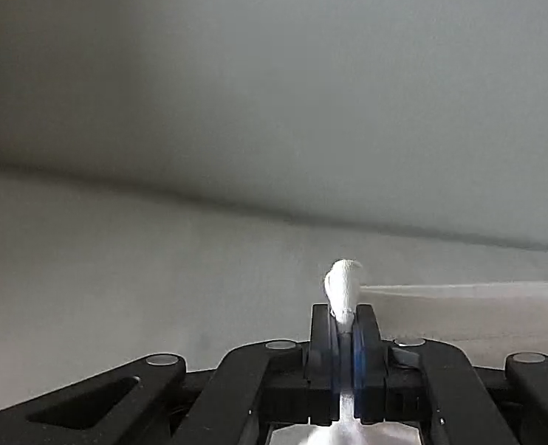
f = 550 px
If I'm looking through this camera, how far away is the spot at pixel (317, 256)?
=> 17.4 in or so.
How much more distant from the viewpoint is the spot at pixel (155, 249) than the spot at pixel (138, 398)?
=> My estimate is 14.2 in.
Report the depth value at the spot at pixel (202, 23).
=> Close to 17.8 in.
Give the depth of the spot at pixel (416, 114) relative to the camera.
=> 17.5 in, roughly.
